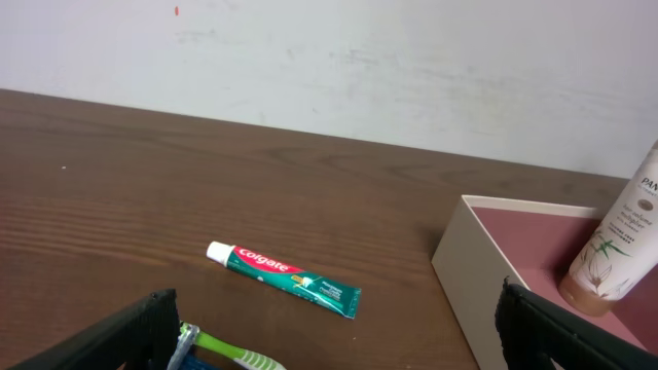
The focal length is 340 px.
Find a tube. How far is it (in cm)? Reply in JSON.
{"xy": [304, 284], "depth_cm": 29.7}
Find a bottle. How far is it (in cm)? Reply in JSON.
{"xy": [615, 260], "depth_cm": 30.0}
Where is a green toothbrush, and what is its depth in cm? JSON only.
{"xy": [209, 342], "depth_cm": 24.3}
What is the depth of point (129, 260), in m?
0.30
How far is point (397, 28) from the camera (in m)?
0.52
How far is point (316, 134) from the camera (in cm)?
61.2
